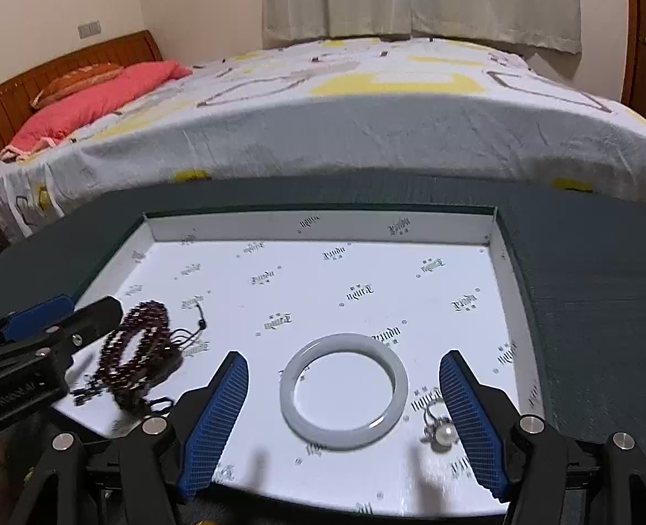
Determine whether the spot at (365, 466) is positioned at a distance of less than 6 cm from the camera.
No.

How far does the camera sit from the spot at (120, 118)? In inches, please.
31.4 in.

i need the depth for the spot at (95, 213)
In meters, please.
0.471 m.

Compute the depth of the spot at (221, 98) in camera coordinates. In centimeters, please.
61.2 cm.

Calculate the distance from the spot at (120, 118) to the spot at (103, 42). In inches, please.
48.0 in.

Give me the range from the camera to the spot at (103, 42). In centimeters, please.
134.5 cm.

